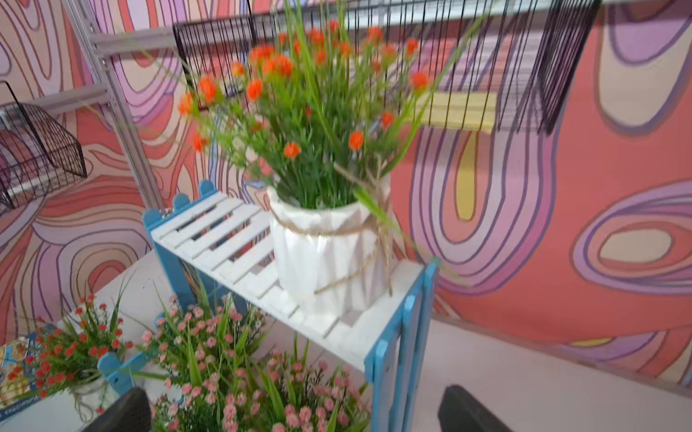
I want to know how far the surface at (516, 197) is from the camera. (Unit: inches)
about 18.9 in

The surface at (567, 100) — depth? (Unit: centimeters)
about 41.2 cm

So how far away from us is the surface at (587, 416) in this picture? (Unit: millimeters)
about 450 mm

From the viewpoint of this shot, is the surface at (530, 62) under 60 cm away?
yes

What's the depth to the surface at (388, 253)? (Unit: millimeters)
about 212 mm

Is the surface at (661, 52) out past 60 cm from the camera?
no

